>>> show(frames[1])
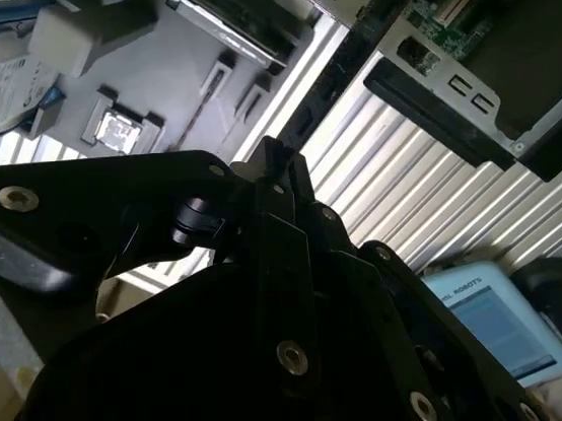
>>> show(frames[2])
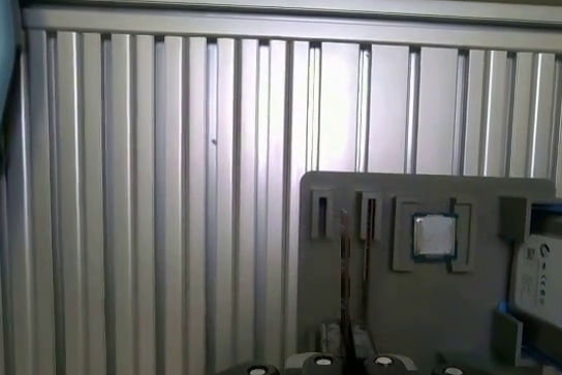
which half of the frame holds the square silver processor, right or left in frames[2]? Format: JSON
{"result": "right"}
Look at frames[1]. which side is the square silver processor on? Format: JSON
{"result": "left"}
